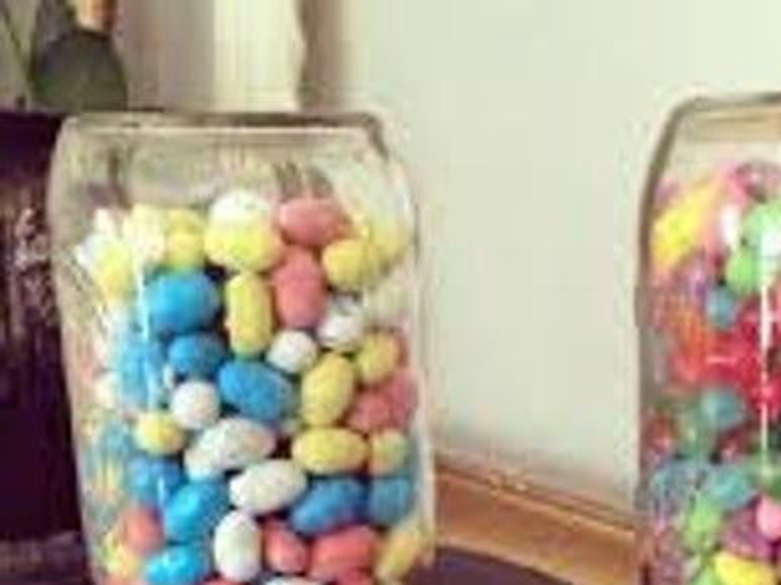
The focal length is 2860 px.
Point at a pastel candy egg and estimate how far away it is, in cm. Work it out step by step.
Location: (249, 315)
Opposite edges: (245, 273), (251, 356)
Apparent span = √((251 − 245)² + (356 − 273)²) = 83 px
True span ≈ 2.0 cm
Depth = focal length × true span / apparent span = 2860 × 2.0 / 83 = 68.9 cm
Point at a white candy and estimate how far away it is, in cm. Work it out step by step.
Location: (229, 446)
Opposite edges: (184, 462), (273, 432)
Apparent span = √((273 − 184)² + (462 − 432)²) = 94 px
True span ≈ 2.3 cm
Depth = focal length × true span / apparent span = 2860 × 2.3 / 94 = 70.0 cm
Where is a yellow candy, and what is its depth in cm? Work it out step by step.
Location: (683, 226)
Opposite edges: (654, 271), (713, 180)
Apparent span = √((713 − 654)² + (271 − 180)²) = 108 px
True span ≈ 2.4 cm
Depth = focal length × true span / apparent span = 2860 × 2.4 / 108 = 63.6 cm
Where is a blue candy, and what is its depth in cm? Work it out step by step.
Location: (180, 301)
Opposite edges: (144, 311), (218, 291)
Apparent span = √((218 − 144)² + (311 − 291)²) = 77 px
True span ≈ 1.9 cm
Depth = focal length × true span / apparent span = 2860 × 1.9 / 77 = 70.6 cm
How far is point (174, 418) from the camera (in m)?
0.699
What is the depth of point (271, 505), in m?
0.697
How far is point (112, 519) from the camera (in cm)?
73.3
